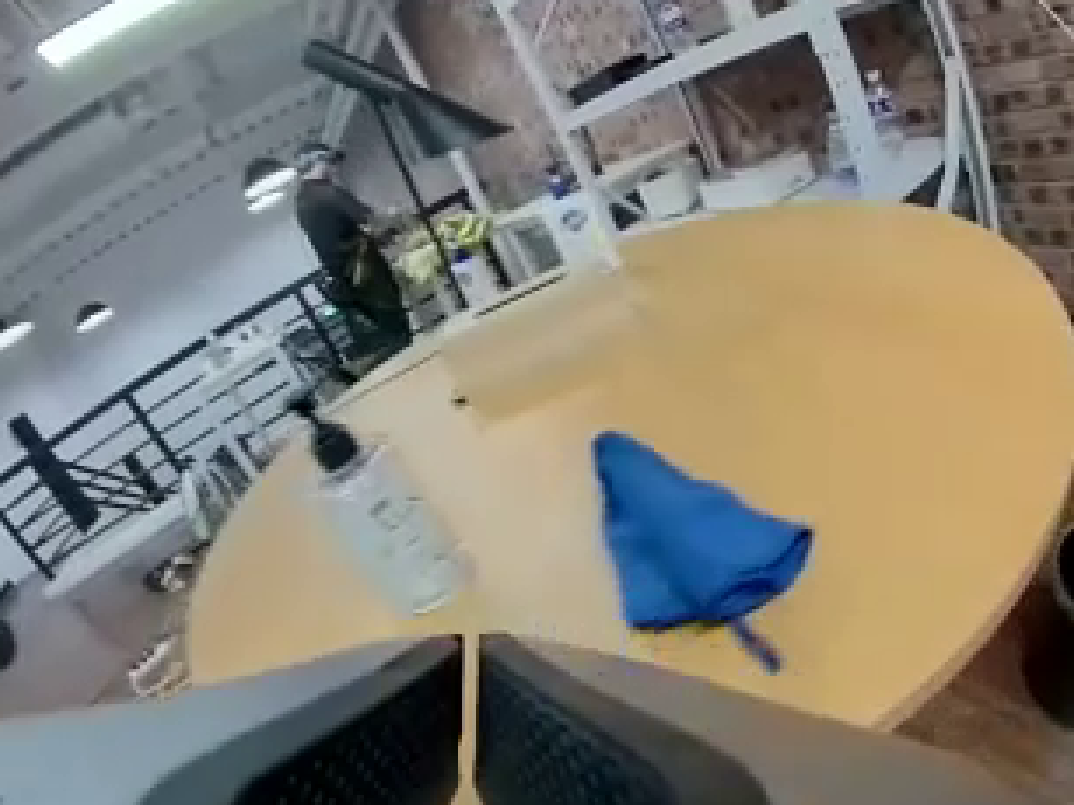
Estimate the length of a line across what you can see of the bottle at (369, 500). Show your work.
True size ≈ 5.5 cm
Edges: (334, 525), (406, 476)
Size in the image = √((406 - 334)² + (525 - 476)²) = 87 px
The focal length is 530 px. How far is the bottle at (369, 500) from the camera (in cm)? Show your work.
Distance from the camera = focal length × true size / size in the image = 530 × 5.5 / 87 = 33.5 cm
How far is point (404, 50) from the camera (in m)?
3.225
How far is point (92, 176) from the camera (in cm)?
360.3
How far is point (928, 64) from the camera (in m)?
0.941
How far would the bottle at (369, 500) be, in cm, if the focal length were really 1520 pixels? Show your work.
Distance from the camera = focal length × true size / size in the image = 1520 × 5.5 / 87 = 96.1 cm
